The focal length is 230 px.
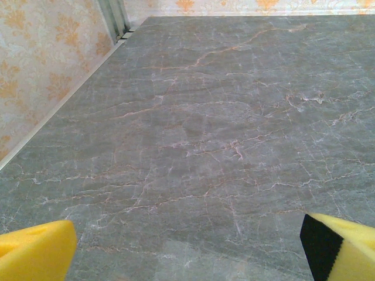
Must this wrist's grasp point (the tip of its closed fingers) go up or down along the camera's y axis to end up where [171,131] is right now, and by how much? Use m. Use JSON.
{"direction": "up", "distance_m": 0.045}

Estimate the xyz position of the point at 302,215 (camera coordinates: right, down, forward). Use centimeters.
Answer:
(8.5, 5.4, 16.6)

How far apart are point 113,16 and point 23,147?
328 mm

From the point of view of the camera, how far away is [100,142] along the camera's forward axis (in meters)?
0.243

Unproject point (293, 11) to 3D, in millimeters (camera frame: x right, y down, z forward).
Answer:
(179, -214, 376)

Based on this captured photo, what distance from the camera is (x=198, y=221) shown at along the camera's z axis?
6.82 inches

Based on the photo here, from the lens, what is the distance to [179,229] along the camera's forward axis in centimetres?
17.1

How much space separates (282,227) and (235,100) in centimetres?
14.4

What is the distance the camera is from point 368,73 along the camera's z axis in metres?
0.259

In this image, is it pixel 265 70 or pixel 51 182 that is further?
pixel 265 70

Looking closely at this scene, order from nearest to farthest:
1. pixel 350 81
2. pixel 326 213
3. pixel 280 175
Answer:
pixel 326 213 → pixel 280 175 → pixel 350 81

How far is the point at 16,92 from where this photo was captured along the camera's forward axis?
0.319 m

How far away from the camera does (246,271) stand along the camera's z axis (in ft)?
0.484

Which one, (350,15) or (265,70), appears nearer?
(265,70)

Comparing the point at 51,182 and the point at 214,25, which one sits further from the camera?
the point at 214,25

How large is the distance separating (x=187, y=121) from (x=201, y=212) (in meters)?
0.103

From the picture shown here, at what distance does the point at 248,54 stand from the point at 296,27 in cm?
10.4

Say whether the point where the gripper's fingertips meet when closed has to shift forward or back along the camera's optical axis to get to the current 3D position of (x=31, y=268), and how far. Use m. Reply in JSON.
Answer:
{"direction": "back", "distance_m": 0.021}

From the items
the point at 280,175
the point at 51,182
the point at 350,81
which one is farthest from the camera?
the point at 350,81

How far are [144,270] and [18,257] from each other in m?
0.106

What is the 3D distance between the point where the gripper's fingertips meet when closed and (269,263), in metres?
0.089

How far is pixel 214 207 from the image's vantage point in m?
0.179

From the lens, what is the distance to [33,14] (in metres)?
0.324

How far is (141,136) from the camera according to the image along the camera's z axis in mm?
241

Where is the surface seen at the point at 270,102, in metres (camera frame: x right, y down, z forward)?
(0.093, -0.041, 0.248)

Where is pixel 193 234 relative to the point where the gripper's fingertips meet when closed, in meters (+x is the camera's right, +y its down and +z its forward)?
(0.005, 0.033, 0.074)

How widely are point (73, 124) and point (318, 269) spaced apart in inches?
10.46
